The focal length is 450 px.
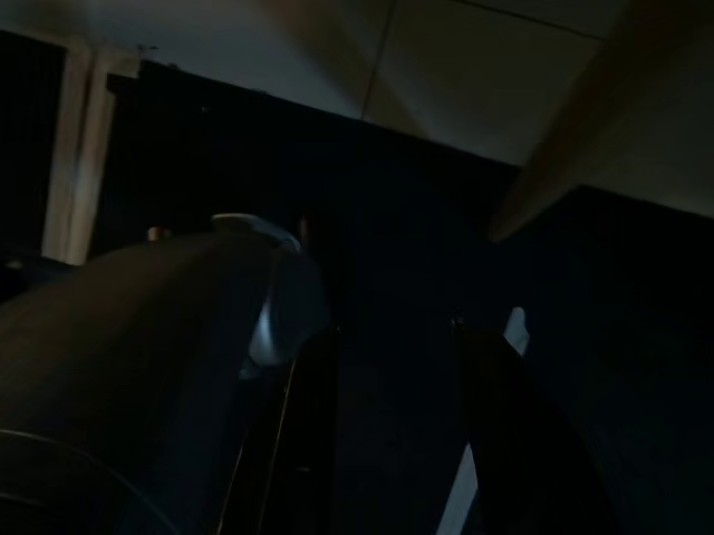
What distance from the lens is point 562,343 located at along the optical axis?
619 mm

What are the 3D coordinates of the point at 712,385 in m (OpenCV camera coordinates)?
(0.485, 0.170, 0.614)

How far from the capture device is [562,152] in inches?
11.37

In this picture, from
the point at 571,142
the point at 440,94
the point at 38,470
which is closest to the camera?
the point at 38,470

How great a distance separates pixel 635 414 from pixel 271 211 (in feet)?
1.904

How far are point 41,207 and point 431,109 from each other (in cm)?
57.0

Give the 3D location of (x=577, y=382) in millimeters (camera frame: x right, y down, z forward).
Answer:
(305, 169, 622)

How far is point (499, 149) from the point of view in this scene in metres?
0.604

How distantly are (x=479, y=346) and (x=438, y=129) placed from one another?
0.555m

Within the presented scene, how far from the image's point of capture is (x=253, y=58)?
604 mm

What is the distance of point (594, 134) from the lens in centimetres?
24.3

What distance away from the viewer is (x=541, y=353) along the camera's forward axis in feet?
2.038

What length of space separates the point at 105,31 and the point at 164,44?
0.083 metres

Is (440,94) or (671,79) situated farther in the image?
(440,94)

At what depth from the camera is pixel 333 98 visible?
1.993 ft

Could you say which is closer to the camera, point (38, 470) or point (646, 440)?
point (38, 470)

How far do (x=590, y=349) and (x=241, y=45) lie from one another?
631 mm

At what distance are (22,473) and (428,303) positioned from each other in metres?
0.548

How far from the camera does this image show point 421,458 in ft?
2.114

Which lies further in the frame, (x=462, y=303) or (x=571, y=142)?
(x=462, y=303)

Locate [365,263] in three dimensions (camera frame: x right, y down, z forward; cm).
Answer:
(1.0, 0.4, 62.6)

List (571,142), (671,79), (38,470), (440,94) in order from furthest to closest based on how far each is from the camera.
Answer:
(440,94), (571,142), (671,79), (38,470)

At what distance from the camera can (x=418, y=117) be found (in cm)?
60.6
